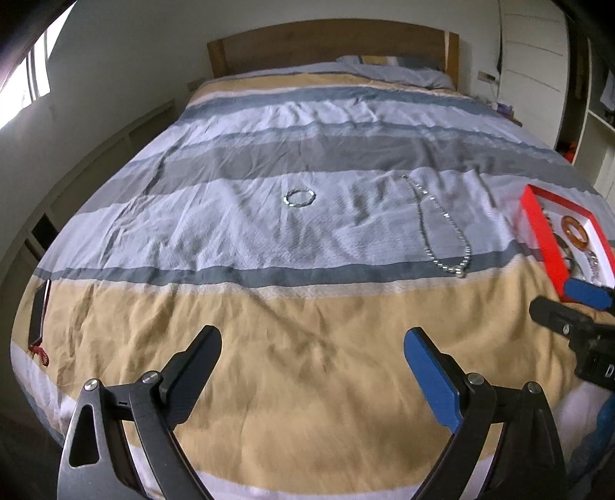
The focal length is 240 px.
From where this photo was taken, how far away is pixel column 187, row 367?
Approx. 7.5 centimeters

What's the depth of the bed near column 308, row 384 in this frame?
Approx. 15.4 centimeters

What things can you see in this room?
Bed, bracelet, beaded necklace, red box of jewelry, phone, window, gripper arms

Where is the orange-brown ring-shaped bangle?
It is in the red box with the white inside, on the right side of the bed.

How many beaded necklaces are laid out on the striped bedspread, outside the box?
One

